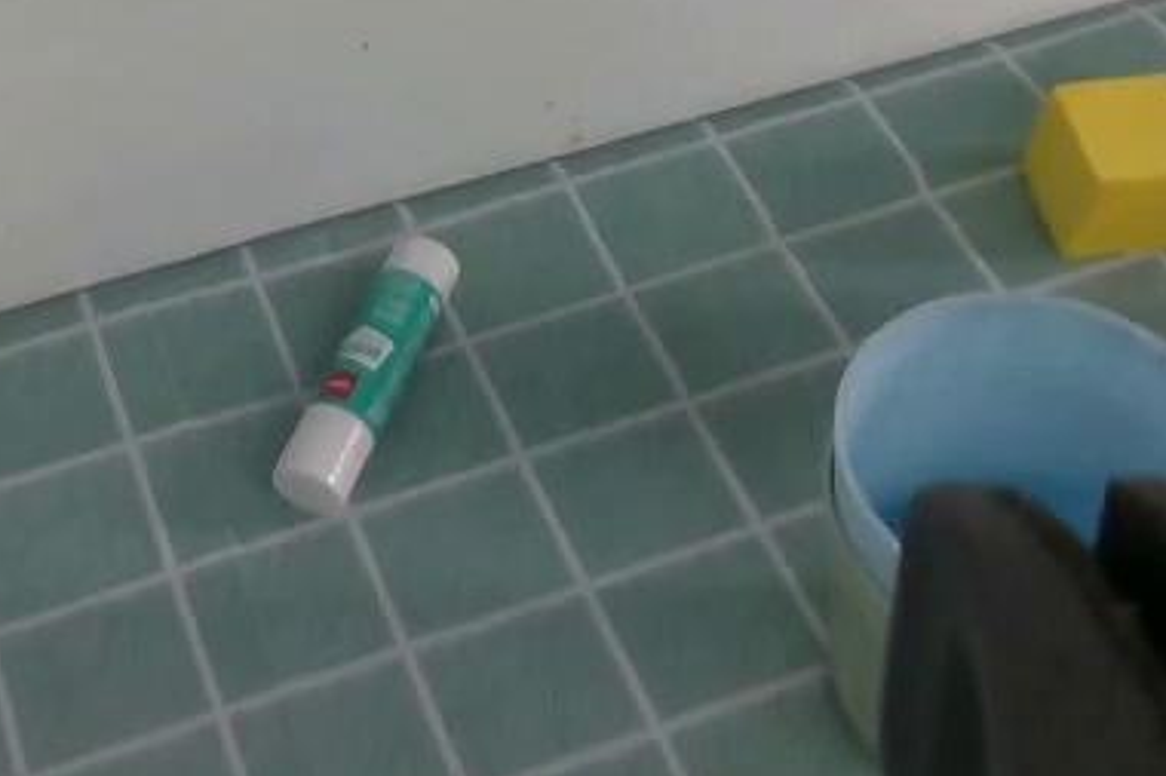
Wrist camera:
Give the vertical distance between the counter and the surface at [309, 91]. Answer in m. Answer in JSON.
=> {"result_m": 0.06}
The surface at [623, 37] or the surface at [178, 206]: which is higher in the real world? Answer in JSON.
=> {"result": "surface at [623, 37]"}
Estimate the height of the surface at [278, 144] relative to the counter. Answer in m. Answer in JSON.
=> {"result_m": 0.04}
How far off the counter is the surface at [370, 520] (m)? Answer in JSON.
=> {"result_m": 0.00}
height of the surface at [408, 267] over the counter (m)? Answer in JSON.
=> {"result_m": 0.02}
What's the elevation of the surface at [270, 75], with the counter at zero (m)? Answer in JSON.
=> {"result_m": 0.07}
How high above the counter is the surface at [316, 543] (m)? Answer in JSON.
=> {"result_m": 0.00}
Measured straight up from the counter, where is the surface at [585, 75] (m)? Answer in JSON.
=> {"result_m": 0.03}
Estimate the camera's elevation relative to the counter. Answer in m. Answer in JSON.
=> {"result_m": 0.43}
